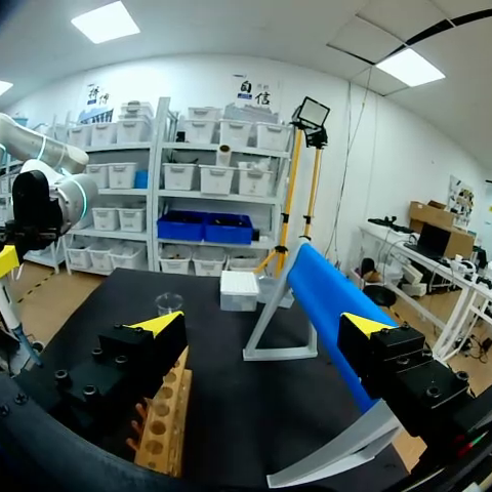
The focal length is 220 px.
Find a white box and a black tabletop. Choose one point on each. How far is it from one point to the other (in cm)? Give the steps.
White box: pixel (240, 290), depth: about 57.3 cm
Black tabletop: pixel (219, 401), depth: about 29.6 cm
Gap in the image plane: about 14.6 cm
Depth gap = 57.3 - 29.6 = 27.7 cm
Total distance = sqrt(gap in the image plane^2 + depth gap^2) = sqrt(14.6^2 + 27.7^2) = 31.3 cm
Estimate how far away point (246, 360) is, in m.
0.40
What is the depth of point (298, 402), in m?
0.31
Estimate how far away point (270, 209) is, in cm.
242.5
